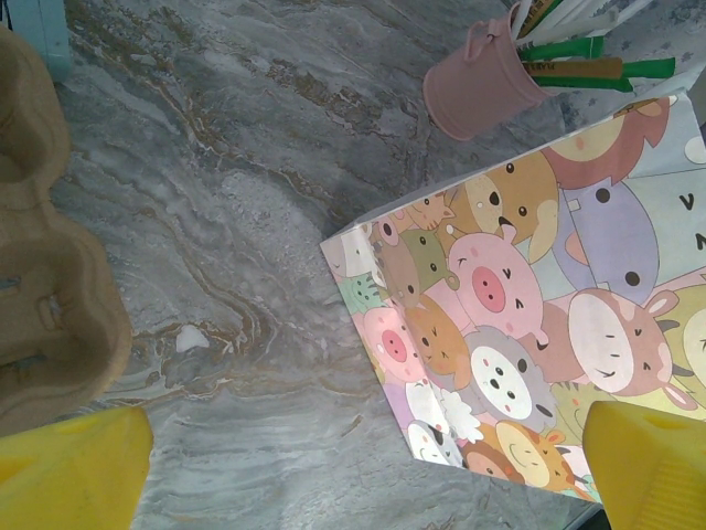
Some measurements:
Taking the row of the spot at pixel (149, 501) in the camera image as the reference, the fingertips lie above it.
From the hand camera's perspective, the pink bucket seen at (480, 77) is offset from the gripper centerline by 5.6 cm up.
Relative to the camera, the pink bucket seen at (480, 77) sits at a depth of 42.1 cm.
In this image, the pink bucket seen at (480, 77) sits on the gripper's right.
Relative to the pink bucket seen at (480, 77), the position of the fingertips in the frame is lower.
